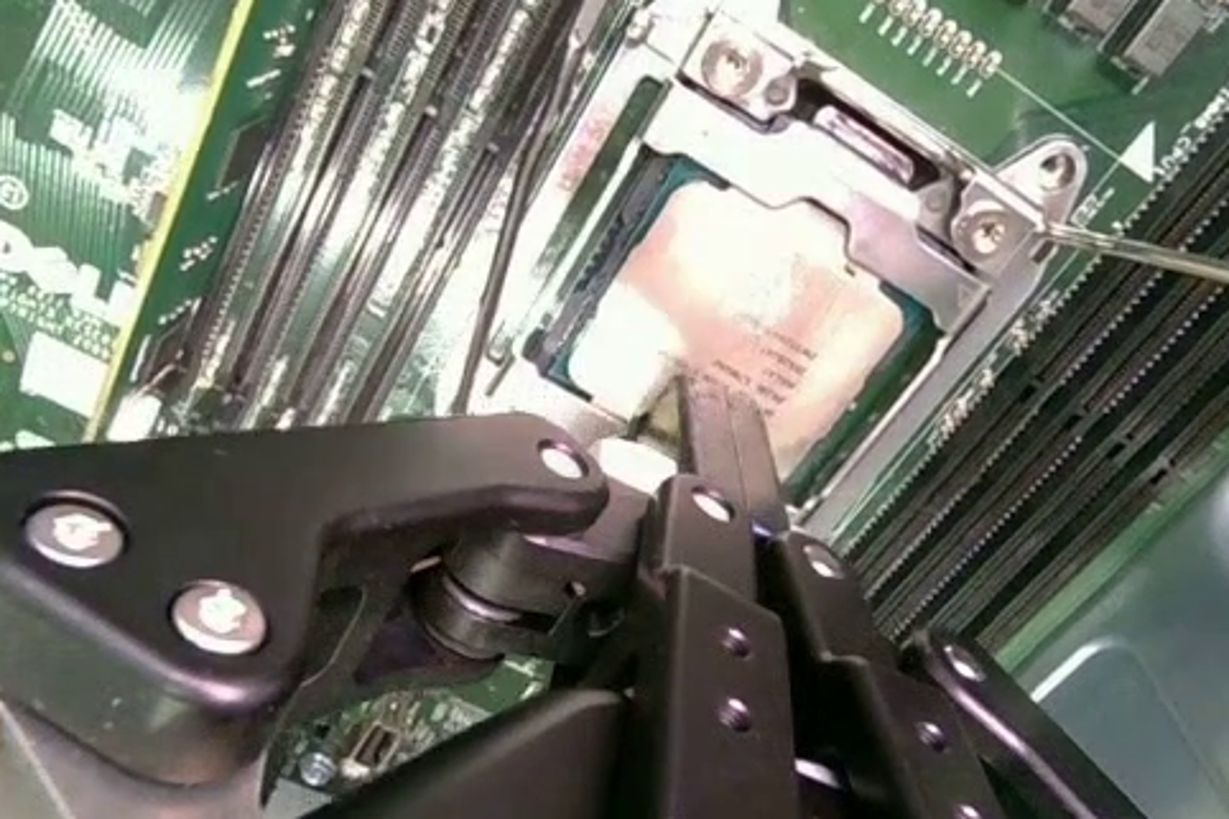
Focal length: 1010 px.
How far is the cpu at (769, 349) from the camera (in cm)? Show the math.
Actual size ≈ 4.4 cm
Opposite edges: (633, 253), (850, 406)
Apparent size = √((850 - 633)² + (406 - 253)²) = 266 px
Depth = focal length · actual size / apparent size = 1010 · 4.4 / 266 = 16.7 cm
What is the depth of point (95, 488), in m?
0.078
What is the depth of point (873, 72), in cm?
14.8
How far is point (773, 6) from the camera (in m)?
0.141
